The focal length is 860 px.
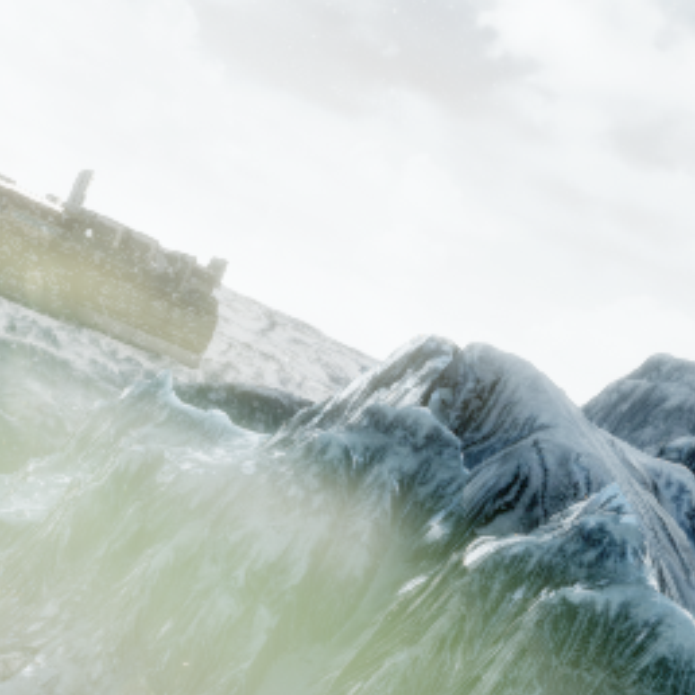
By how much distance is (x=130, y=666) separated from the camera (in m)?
5.68

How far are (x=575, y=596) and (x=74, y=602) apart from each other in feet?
11.1

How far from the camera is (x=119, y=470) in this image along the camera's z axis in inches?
266

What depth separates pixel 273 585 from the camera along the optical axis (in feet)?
20.3

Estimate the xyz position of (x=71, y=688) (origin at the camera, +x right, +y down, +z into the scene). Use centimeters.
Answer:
(-185, 230, 547)

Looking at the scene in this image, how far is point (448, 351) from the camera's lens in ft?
31.7

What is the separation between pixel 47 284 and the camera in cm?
3611

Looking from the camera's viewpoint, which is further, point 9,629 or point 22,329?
point 22,329

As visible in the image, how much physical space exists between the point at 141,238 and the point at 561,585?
120ft

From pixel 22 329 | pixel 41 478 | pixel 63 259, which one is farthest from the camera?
pixel 63 259

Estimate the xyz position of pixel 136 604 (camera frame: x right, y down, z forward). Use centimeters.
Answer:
(-151, 184, 590)

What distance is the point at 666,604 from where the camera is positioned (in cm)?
538

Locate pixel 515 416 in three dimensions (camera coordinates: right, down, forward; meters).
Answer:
(1.43, 0.64, 8.35)

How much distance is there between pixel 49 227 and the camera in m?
36.6

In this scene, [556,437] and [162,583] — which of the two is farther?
[556,437]

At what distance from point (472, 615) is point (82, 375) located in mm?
19785

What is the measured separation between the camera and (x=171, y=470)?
6.89 m

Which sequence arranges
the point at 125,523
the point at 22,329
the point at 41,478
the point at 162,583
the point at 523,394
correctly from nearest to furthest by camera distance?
the point at 162,583, the point at 125,523, the point at 523,394, the point at 41,478, the point at 22,329

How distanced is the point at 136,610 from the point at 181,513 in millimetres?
904

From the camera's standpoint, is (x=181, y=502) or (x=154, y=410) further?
(x=154, y=410)

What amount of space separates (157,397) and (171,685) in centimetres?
582

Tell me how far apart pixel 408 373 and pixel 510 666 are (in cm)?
462

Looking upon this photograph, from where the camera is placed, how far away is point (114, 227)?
128 ft
